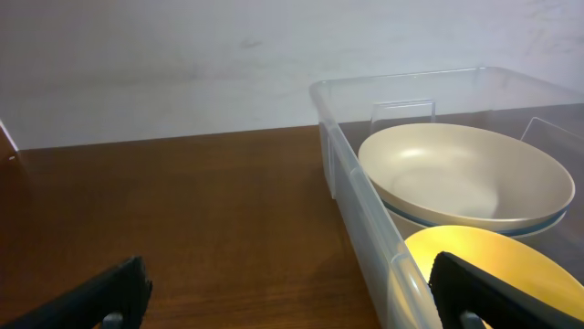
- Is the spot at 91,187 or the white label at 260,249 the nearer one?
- I don't see any white label in this image.
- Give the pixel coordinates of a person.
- I'd need a view that shows the person, and this one doesn't.
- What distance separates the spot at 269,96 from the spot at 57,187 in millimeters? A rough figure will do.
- ~400 mm
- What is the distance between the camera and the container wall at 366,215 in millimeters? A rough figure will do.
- ~189 mm
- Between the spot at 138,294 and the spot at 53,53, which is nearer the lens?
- The spot at 138,294
